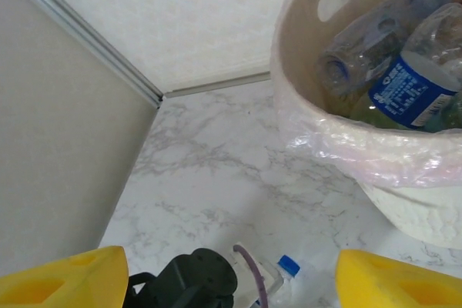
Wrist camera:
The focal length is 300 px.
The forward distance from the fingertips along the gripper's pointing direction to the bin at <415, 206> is 0.158 m.
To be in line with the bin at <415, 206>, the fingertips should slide 0.166 m right.
